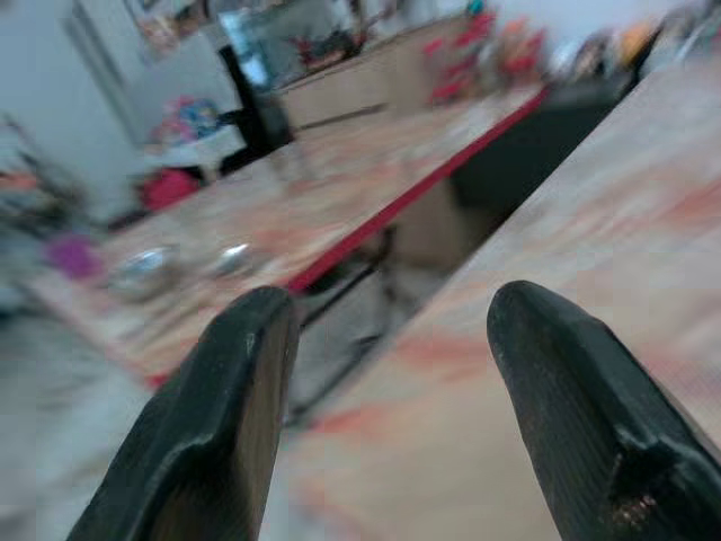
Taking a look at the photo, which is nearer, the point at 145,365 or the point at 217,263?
the point at 145,365

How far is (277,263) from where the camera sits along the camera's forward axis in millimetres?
515

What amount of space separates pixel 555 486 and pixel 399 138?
87.1cm

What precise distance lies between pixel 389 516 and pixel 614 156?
424 millimetres

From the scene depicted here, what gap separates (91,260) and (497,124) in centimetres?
76.4

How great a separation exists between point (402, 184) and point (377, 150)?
25.5cm

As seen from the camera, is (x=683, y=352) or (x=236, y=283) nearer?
(x=683, y=352)

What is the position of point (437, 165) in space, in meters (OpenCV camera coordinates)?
(0.107, -0.156, 0.665)

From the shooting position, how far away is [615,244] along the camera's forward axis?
1.029 ft

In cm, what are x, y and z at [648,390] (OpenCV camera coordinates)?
(4.0, 1.7, 6.4)

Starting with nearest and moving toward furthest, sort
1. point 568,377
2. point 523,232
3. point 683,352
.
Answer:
1. point 568,377
2. point 683,352
3. point 523,232

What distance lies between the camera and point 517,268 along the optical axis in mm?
327

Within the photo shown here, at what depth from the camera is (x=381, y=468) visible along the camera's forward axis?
0.212m

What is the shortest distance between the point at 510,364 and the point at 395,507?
0.413 feet

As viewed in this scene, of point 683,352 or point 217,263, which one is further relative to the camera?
point 217,263

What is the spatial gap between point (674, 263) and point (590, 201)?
12.4cm

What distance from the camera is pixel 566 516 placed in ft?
0.240

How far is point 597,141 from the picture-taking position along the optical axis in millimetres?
514

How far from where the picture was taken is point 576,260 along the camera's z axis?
31.2 centimetres

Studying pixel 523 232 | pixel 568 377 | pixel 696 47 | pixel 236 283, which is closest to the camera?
pixel 568 377

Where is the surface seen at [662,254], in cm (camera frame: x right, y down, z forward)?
(18.8, -1.2, 28.5)

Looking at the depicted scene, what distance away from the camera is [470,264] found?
35.6 cm

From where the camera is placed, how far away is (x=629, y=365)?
2.63 inches
